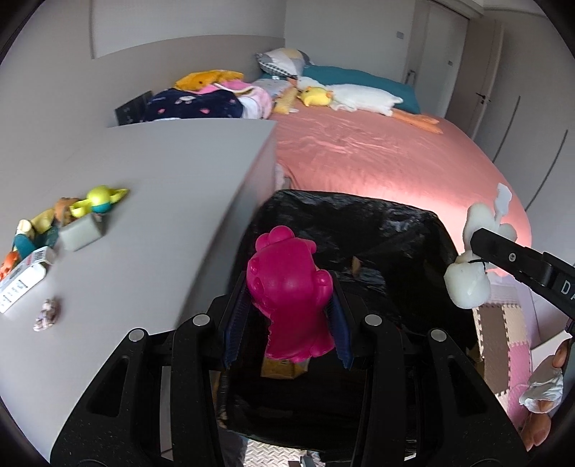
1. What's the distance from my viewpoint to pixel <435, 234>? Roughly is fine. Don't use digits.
Thirty-two centimetres.
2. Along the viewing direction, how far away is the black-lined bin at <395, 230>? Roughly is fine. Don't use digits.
Thirty-seven centimetres.
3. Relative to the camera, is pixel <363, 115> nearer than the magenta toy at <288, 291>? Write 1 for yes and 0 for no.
0
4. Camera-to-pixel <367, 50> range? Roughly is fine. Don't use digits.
One hundred ninety-four centimetres.
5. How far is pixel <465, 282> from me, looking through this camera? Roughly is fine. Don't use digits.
Ten centimetres.
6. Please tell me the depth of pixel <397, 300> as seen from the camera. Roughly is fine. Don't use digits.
Forty-two centimetres.
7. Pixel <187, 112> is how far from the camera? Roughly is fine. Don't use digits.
Forty-seven centimetres.
